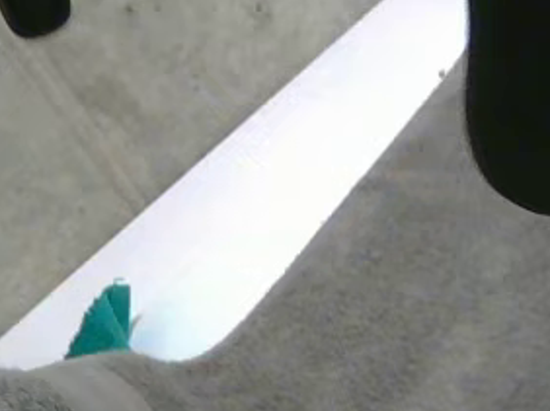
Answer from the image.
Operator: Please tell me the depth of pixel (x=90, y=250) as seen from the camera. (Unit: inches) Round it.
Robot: 27 inches.
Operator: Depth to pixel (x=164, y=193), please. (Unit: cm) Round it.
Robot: 71 centimetres.
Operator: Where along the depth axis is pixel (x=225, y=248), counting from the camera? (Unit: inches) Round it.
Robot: 21 inches.
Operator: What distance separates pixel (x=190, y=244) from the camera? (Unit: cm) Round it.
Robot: 57 centimetres.
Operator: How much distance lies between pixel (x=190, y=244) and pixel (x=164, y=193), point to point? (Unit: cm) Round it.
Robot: 15 centimetres.
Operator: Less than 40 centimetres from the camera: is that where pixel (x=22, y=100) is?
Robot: No.
